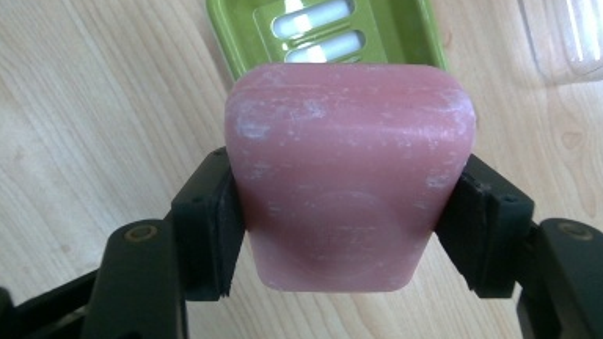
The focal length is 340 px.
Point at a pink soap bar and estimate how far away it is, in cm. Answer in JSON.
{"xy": [349, 134], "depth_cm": 6.4}
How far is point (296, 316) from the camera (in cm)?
19.7
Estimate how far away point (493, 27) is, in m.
0.198
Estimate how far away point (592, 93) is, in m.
0.213
